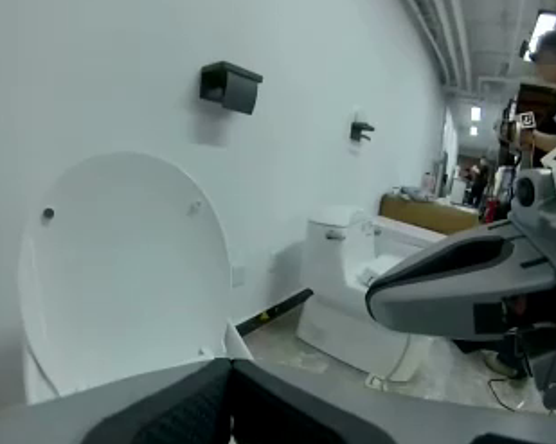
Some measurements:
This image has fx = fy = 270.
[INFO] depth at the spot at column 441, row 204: 215.1 centimetres.
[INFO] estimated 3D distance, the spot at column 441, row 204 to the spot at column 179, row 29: 224.0 centimetres.
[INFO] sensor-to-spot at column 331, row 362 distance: 117.8 centimetres.
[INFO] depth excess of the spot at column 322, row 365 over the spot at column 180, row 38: 48.6 centimetres.
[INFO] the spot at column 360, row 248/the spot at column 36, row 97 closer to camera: The spot at column 36, row 97.
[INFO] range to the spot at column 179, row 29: 65.2 centimetres.
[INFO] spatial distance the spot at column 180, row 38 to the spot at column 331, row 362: 138.5 centimetres.
